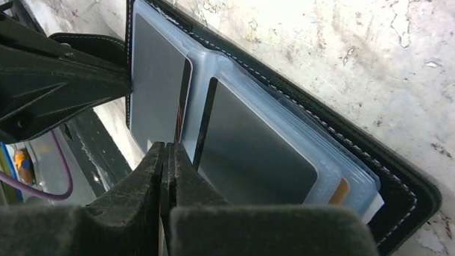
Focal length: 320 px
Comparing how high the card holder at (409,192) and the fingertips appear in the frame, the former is lower.
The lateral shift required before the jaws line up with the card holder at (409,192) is 6.4 cm right.
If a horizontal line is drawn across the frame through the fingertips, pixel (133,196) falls below it.
